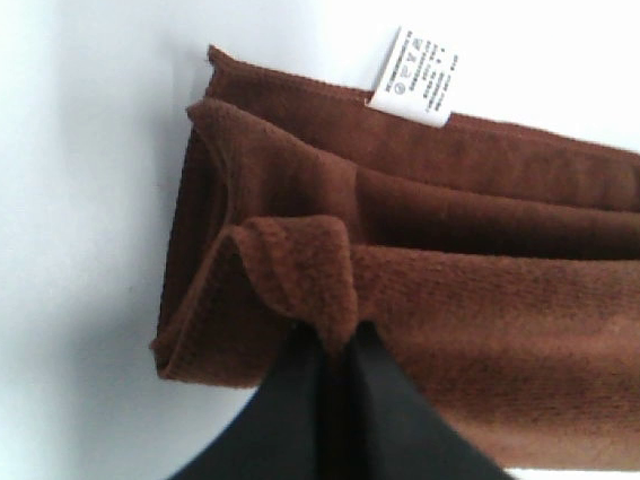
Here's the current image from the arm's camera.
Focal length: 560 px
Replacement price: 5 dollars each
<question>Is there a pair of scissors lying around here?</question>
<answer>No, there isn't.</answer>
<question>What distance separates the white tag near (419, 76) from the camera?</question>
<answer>about 191 millimeters</answer>
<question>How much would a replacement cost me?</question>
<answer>5 dollars</answer>
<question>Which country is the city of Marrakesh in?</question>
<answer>Marrakesh is in Morocco.</answer>
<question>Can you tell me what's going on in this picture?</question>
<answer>A folded brown cloth with a white printed label lies on a pale surface, with a dark, blurry gripper reaching in and pinching up part of the fabric.</answer>
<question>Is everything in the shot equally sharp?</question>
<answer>No, the dark shape at the bottom is blurry while the fabric's edges look clearer.</answer>
